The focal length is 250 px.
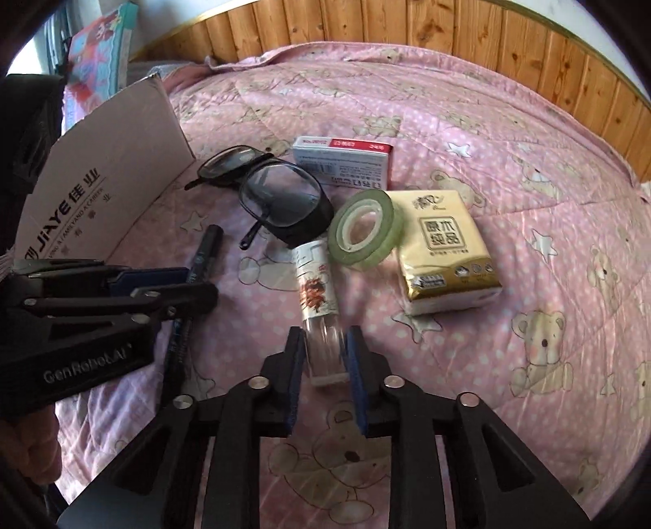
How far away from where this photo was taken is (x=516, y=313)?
117 millimetres

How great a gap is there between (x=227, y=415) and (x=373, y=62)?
57.5 centimetres

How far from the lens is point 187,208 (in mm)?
196

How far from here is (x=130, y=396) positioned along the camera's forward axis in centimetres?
11.2

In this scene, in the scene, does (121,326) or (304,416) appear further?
(304,416)

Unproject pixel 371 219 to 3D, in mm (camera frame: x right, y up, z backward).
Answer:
(30, 31, -151)

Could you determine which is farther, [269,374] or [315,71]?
[315,71]

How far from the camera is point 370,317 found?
129 mm

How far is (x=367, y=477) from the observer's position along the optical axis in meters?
0.086

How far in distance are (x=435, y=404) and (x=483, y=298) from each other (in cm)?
7.2

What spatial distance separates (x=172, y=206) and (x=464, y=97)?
45.0 cm

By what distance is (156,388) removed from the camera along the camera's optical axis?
11.6 centimetres

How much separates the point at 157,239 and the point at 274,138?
156 mm

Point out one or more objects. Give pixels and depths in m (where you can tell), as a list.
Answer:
- marker (205,248): 0.155 m
- small clear bottle (320,293)
- wood-panelled wall (447,24)
- toy box (101,53)

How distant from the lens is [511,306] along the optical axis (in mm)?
120

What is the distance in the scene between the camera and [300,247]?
15.2 centimetres

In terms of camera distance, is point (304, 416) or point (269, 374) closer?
point (269, 374)

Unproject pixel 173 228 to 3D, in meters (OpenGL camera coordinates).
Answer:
(-0.127, 0.035, -0.185)
